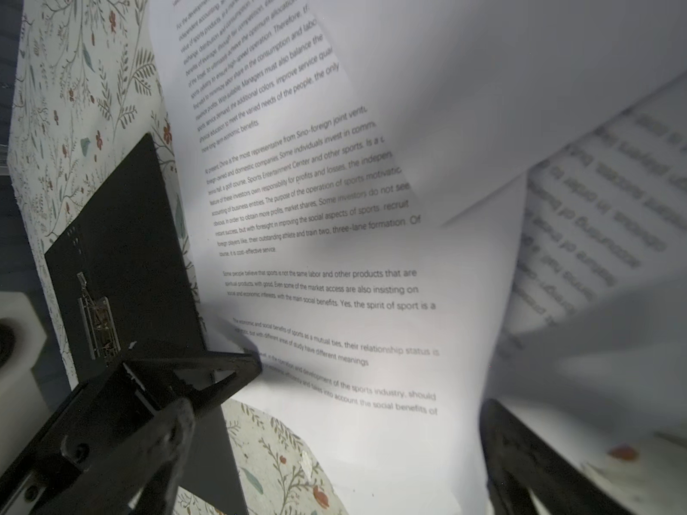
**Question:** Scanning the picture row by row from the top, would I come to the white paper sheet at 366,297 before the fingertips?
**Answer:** Yes

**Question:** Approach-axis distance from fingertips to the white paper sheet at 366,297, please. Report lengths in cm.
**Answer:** 4.7 centimetres

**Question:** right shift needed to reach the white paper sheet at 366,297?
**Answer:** Yes

